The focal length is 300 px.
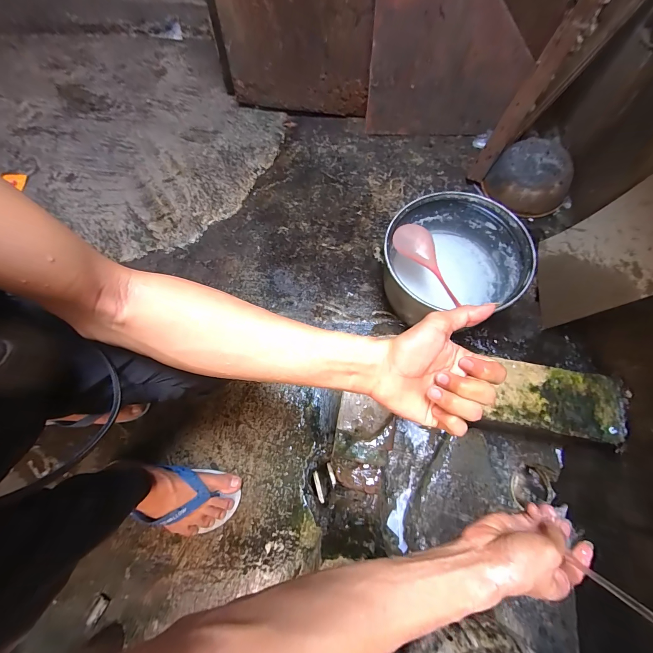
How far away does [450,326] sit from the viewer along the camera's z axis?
267mm

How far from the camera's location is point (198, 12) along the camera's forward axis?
103.0cm

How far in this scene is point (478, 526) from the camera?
1.038 feet

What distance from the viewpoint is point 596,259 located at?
1.726 ft

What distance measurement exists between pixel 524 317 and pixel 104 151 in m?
1.12

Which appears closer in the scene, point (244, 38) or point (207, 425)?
point (207, 425)

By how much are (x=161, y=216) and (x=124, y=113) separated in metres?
0.42

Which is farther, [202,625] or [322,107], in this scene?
[322,107]

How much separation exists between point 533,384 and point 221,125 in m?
0.99

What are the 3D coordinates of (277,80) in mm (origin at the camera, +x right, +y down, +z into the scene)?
(-129, -647, 795)

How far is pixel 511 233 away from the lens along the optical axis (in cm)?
53.0

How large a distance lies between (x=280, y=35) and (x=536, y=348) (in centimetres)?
91.1

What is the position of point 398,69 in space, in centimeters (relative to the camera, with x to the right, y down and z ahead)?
(16.9, -60.1, 70.9)

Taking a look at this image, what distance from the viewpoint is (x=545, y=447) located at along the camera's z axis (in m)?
0.61

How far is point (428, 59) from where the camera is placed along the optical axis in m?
0.69

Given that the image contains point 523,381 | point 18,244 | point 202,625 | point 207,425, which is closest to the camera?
point 18,244

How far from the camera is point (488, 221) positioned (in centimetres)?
55.2

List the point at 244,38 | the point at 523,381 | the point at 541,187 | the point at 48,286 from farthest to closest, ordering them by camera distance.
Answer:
the point at 244,38, the point at 541,187, the point at 523,381, the point at 48,286

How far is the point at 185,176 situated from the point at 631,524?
3.640 feet

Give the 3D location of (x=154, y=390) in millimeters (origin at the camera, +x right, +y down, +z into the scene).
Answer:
(-185, 69, 327)

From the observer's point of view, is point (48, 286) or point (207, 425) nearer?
point (48, 286)

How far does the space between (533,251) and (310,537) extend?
1.930ft

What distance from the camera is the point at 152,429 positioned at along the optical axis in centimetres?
58.1
